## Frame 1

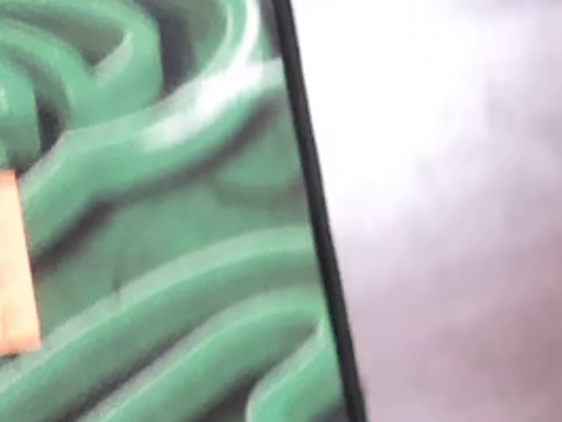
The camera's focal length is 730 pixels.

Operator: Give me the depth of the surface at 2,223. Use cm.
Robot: 13.6 centimeters
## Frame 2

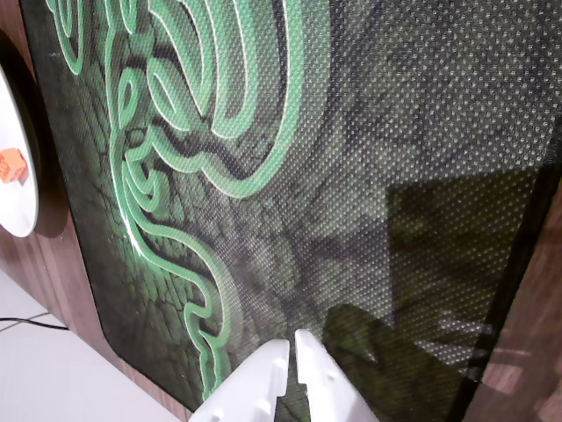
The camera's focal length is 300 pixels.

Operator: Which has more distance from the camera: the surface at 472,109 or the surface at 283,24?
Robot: The surface at 283,24
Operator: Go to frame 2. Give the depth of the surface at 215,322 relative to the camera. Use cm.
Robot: 18.6 centimeters
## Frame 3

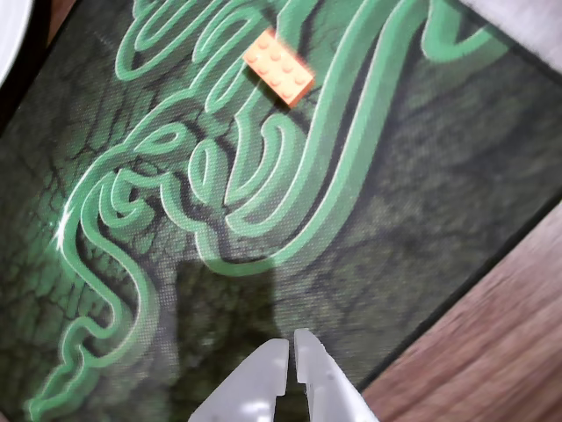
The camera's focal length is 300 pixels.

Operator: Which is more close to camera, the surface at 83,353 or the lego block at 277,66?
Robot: The lego block at 277,66
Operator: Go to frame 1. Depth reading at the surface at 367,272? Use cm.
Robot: 17.6 centimeters
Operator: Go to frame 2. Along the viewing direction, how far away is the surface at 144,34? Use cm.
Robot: 14.0 centimeters
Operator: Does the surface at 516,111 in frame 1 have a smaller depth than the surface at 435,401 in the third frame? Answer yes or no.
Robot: No
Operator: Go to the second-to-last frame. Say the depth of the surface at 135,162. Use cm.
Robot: 17.7 centimeters
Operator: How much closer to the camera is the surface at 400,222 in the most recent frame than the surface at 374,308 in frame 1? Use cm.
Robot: 2.6 centimeters
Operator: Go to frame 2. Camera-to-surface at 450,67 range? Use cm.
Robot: 8.1 centimeters
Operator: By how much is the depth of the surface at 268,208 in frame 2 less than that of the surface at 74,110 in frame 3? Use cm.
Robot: 6.0 centimeters
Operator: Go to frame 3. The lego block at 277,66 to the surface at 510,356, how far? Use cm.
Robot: 17.7 centimeters
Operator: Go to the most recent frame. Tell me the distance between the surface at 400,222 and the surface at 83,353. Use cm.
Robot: 20.8 centimeters
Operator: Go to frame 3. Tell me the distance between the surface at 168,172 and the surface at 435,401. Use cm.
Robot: 18.6 centimeters
